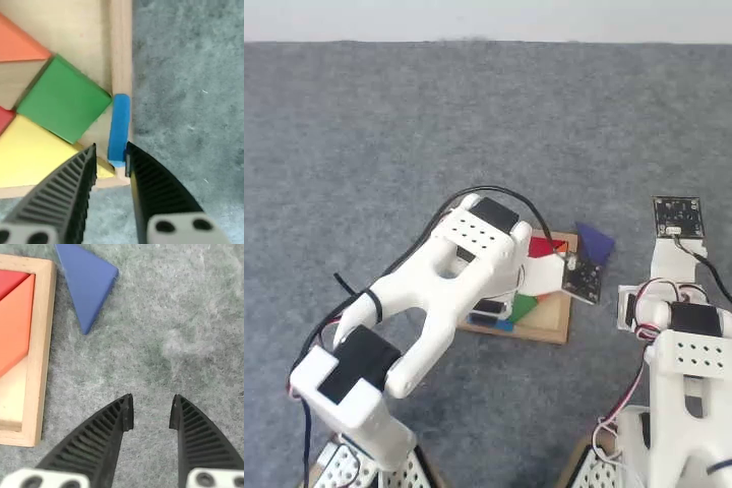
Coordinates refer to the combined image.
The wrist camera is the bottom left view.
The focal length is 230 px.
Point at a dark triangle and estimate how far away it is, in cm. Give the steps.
Location: (86, 279)
Edge pixels: (68, 289), (118, 273)
Apparent span = sqrt((118 - 68)**2 + (289 - 273)**2) = 52 px
True span ~ 3.4 cm
Distance = focal length * true span / apparent span = 230 * 3.4 / 52 = 15.0 cm
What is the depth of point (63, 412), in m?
0.16
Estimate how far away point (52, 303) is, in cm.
15.4
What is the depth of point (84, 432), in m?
0.10
